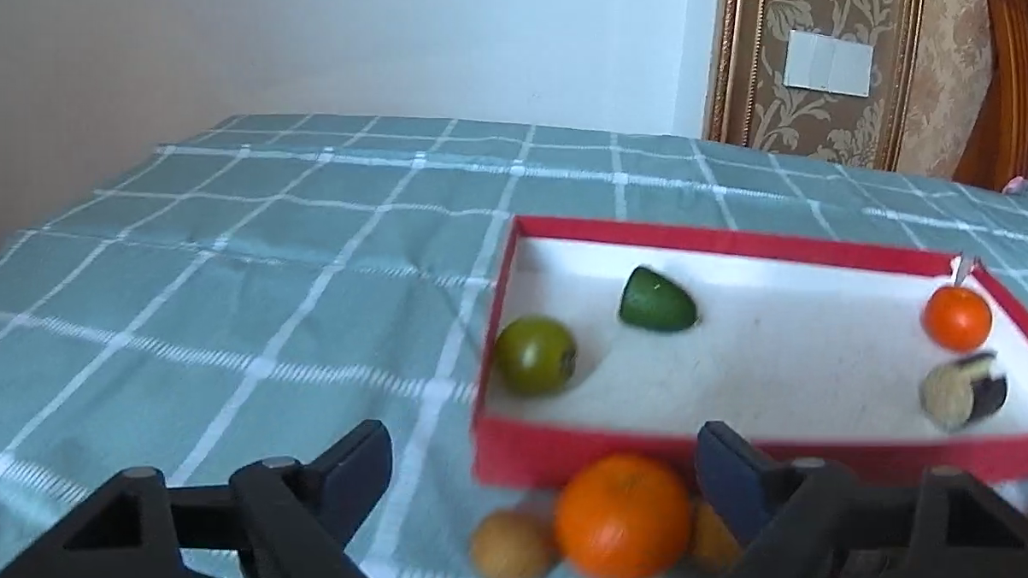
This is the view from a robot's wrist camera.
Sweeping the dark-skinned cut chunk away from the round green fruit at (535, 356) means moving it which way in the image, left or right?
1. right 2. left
1. right
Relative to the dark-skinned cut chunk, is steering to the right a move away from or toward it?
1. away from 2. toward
2. toward
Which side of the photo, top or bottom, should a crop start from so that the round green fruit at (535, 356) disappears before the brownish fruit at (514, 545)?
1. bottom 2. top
2. top
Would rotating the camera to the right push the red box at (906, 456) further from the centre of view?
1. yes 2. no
2. no
